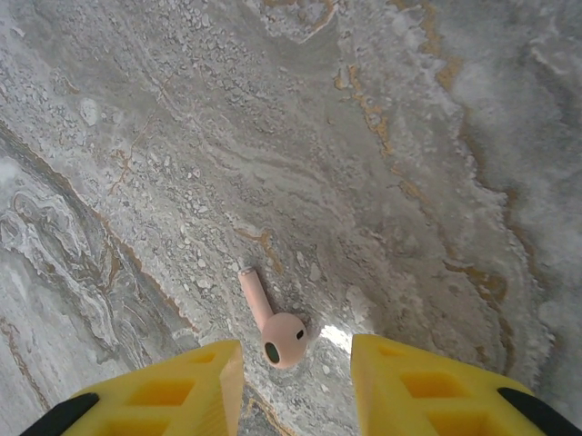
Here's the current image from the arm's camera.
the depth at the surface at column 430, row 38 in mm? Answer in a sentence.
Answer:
Seen from the camera, the surface at column 430, row 38 lies at a depth of 82 mm.
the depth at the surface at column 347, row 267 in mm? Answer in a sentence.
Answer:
Seen from the camera, the surface at column 347, row 267 lies at a depth of 102 mm.
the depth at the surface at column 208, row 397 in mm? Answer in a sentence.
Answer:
Seen from the camera, the surface at column 208, row 397 lies at a depth of 63 mm.
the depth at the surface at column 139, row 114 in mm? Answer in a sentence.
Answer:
Seen from the camera, the surface at column 139, row 114 lies at a depth of 128 mm.
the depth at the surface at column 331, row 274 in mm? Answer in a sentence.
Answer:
Seen from the camera, the surface at column 331, row 274 lies at a depth of 105 mm.
